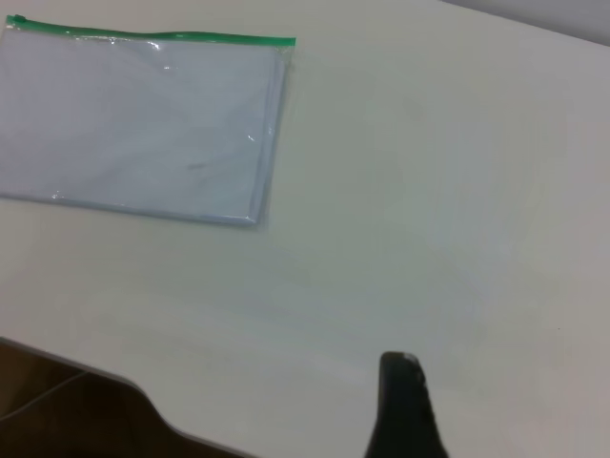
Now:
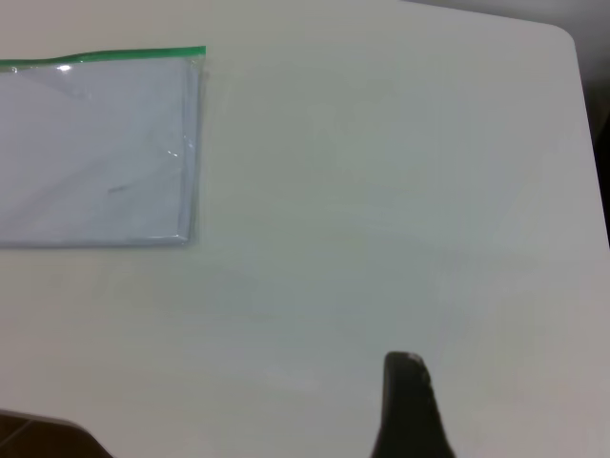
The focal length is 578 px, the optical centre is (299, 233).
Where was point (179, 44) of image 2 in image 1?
[270, 33]
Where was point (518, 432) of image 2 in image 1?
out of view
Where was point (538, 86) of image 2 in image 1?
out of view
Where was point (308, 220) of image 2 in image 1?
[375, 220]
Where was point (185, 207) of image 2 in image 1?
[257, 192]
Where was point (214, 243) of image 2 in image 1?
[282, 230]
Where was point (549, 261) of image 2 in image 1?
out of view
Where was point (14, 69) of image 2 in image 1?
[112, 39]
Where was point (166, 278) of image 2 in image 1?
[232, 257]
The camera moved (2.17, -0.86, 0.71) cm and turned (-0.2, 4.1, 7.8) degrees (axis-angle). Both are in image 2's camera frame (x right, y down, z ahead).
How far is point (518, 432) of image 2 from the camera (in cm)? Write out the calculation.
Same point in image 1: out of view, so can't triangulate
Depth: about 45.4 cm
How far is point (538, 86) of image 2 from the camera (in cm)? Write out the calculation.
Same point in image 1: out of view, so can't triangulate
Depth: about 64.4 cm
